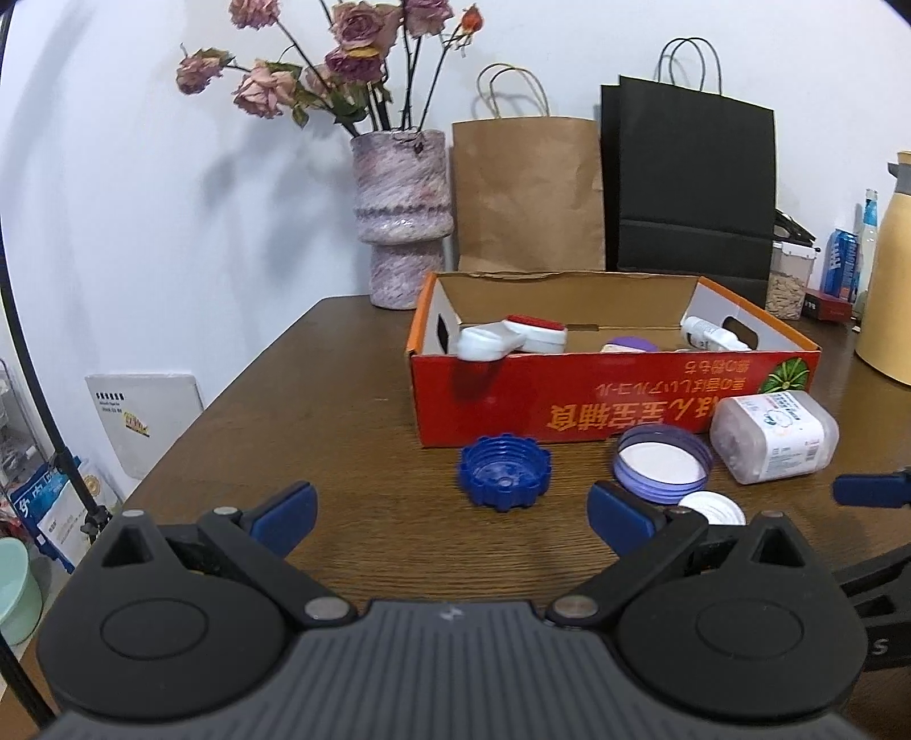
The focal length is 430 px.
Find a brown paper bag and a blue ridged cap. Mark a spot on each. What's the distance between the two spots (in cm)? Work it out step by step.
Brown paper bag: at (526, 193), depth ≈ 52.6 cm
Blue ridged cap: at (504, 477), depth ≈ 24.0 cm
Gap across the image ≈ 31.4 cm
Depth gap = 52.6 - 24.0 = 28.6 cm
Distance = sqrt(gap across the image^2 + depth gap^2) = sqrt(31.4^2 + 28.6^2) = 42.5 cm
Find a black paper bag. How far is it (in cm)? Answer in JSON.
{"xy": [691, 176], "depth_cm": 44.9}
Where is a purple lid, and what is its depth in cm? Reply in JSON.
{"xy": [663, 464], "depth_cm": 25.0}
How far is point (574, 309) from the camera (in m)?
0.471
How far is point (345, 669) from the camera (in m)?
0.045
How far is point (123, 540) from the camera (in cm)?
6.9
